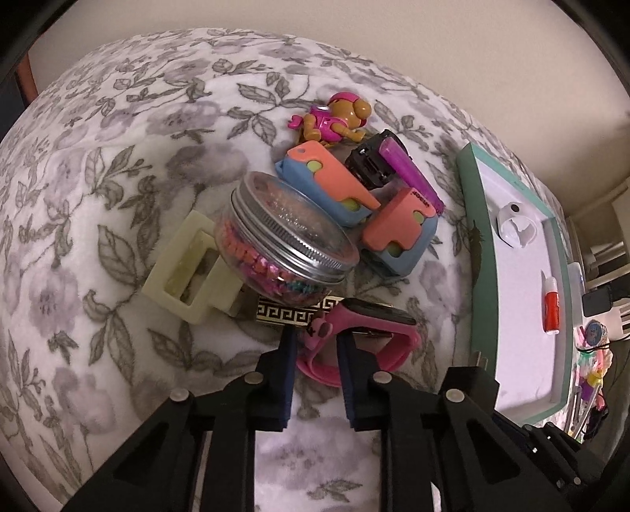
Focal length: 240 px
(1) What's the camera's distance to pixel (x=358, y=215) in cm? Tell me briefly.
Solution: Roughly 14.8 cm from the viewpoint.
(2) Camera distance of pixel (x=140, y=180) in cm? Tell me briefly.
Solution: Maybe 14.0 cm.
(3) Next: pixel (x=474, y=397) or pixel (x=427, y=327), which is closer to the camera? Tell me briefly.
Solution: I'd say pixel (x=474, y=397).
(4) Looking at this photo, is pixel (x=281, y=225) or pixel (x=193, y=403) farther from where the picture was taken? Tell me briefly.
Solution: I think pixel (x=281, y=225).
(5) What distance separates pixel (x=304, y=341) from the camera in cm? Tell me briefly.
Solution: Approximately 11.8 cm.
(6) Find the distance between pixel (x=358, y=215) and pixel (x=474, y=397). Answer in cm. Tell me briefly.
Solution: Roughly 13.0 cm in a straight line.
(7) I'd like to know the distance between pixel (x=193, y=403) and pixel (x=304, y=341). Answer in cm. Tell me briefly.
Solution: Roughly 6.5 cm.
